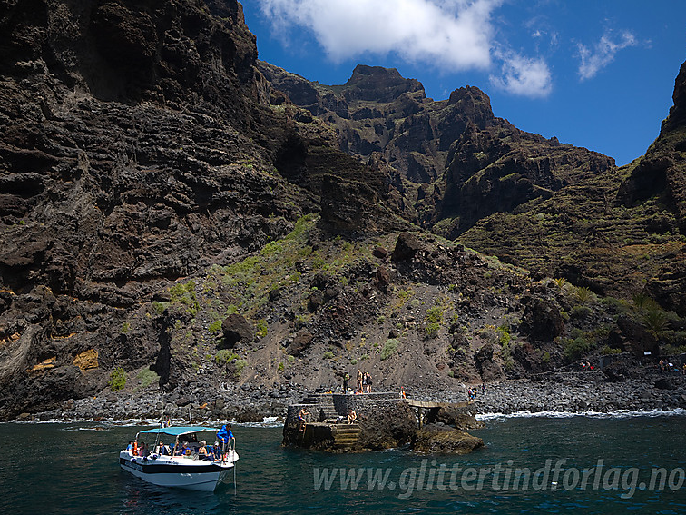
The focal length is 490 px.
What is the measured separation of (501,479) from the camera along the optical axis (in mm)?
20827

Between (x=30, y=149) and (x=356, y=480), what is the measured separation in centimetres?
5573

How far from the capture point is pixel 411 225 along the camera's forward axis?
75.9 metres

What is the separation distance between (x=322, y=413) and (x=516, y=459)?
12387mm

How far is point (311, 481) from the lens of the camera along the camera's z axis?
22.0m

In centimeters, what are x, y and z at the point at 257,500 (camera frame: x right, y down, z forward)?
(-338, 962, 1955)

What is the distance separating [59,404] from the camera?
50524 mm

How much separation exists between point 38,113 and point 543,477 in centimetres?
6532

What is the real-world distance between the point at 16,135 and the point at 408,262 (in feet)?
158

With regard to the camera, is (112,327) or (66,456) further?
(112,327)

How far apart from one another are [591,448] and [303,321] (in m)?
37.6

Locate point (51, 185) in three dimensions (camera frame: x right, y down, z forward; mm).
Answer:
(-33318, -8188, 57350)

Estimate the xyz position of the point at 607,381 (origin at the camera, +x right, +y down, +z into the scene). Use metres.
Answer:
(25.64, 12.06, 46.75)

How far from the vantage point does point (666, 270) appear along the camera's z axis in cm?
7771

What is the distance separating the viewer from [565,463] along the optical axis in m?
22.9

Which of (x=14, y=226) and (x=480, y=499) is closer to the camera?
(x=480, y=499)

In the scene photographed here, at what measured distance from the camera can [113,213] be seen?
2540 inches

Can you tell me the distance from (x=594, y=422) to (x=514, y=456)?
44.4 feet

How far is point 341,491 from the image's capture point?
800 inches

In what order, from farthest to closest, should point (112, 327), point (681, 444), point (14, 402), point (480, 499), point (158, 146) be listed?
point (158, 146)
point (112, 327)
point (14, 402)
point (681, 444)
point (480, 499)

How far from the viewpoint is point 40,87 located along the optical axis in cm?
6145

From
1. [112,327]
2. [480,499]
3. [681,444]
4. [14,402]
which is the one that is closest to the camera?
[480,499]

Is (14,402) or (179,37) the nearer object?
(14,402)
